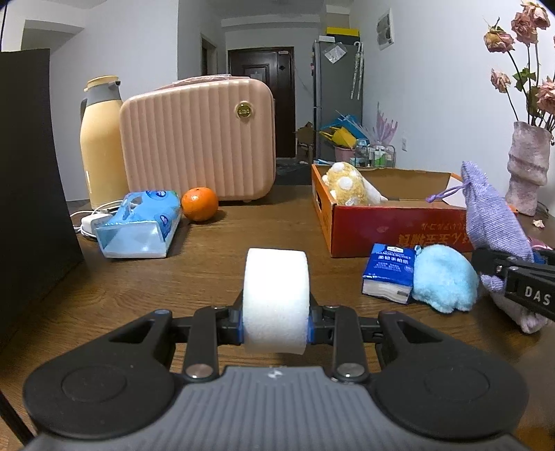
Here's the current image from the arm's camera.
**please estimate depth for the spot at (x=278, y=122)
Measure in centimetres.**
Maybe 445.0 cm.

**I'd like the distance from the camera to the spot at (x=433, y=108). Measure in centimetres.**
That's 122.9 cm.

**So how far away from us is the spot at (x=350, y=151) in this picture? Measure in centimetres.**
I'd estimate 239.8 cm.

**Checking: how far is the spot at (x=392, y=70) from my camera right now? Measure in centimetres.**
Approximately 169.8 cm.

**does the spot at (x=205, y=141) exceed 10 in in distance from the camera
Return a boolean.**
True

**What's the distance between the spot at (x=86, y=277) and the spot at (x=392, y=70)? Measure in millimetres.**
Approximately 2340 mm.

